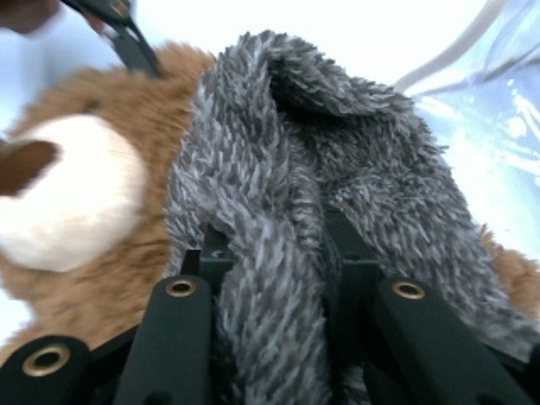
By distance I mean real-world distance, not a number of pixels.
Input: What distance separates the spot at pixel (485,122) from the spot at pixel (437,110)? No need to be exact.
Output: Close to 35 mm.
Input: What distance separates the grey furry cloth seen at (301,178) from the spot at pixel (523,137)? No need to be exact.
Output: Close to 263 mm.
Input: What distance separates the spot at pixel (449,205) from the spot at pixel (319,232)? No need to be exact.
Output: Close to 40 mm.
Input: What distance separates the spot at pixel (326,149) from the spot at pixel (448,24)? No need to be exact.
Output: Close to 292 mm.
